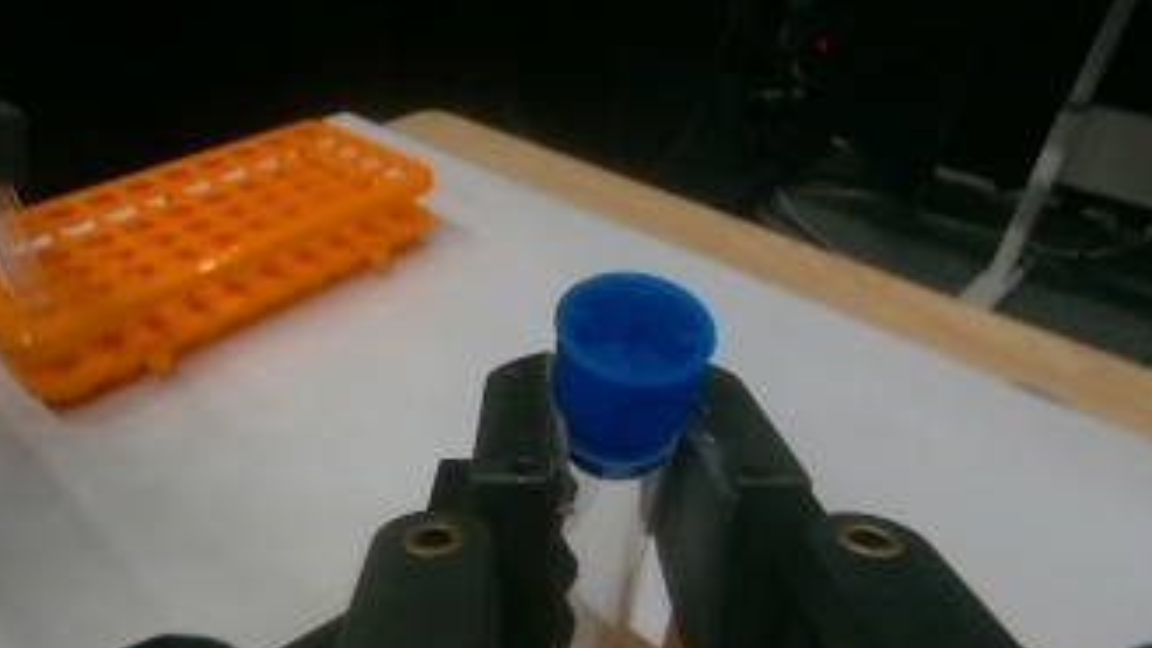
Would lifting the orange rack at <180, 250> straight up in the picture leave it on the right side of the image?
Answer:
No
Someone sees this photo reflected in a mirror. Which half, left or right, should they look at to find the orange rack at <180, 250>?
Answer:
Right
